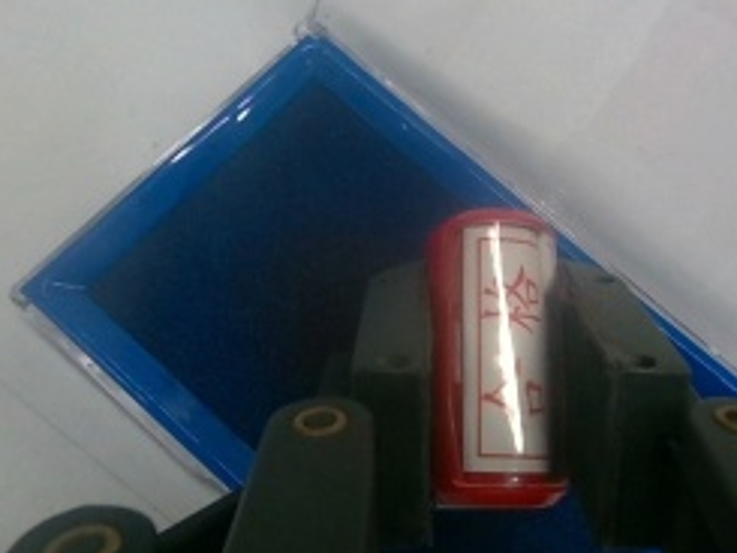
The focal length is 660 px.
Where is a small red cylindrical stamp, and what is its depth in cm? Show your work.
Location: (491, 244)
Opposite edges: (491, 211), (500, 505)
Span in the image = sqrt((500 - 491)^2 + (505 - 211)^2) = 294 px
Physical span: about 4.3 cm
Distance = focal length * physical span / span in the image = 660 * 4.3 / 294 = 9.7 cm
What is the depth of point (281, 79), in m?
0.142
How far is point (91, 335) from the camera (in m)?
0.125
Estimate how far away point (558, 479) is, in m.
0.089
